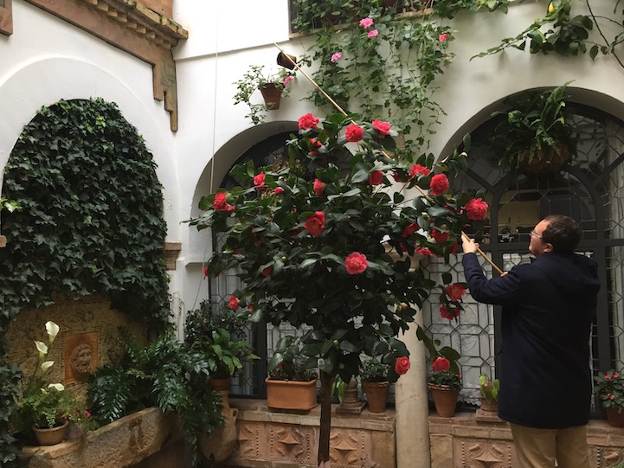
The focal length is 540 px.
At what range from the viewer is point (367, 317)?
8.59ft

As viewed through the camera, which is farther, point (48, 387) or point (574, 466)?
point (48, 387)

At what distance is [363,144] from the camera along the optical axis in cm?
267

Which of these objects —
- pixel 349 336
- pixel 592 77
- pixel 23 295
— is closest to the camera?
pixel 349 336

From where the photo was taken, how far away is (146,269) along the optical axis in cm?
421

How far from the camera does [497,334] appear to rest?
13.9ft

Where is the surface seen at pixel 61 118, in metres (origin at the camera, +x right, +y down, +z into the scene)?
(-1.63, -0.75, 3.52)

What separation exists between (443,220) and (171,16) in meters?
3.49

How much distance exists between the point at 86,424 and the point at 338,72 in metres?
3.10

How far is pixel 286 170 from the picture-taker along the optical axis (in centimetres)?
283

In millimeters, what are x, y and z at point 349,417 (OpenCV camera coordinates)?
(296, 1459, 4264)

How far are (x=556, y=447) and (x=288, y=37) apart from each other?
352cm

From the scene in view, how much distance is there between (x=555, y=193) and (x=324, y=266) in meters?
2.52

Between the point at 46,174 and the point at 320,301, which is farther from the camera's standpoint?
the point at 46,174

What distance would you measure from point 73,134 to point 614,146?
3.91m

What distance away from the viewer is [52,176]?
3.37 m

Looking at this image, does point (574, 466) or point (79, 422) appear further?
point (79, 422)

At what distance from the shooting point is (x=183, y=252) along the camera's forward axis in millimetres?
4699

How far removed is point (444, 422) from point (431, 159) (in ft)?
7.58

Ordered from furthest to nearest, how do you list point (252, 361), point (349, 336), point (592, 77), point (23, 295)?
point (252, 361) → point (592, 77) → point (23, 295) → point (349, 336)

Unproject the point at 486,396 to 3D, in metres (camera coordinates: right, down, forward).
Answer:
(1.30, 1.21, 3.99)

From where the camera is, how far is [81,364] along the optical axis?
370cm

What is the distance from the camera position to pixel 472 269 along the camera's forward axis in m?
2.82
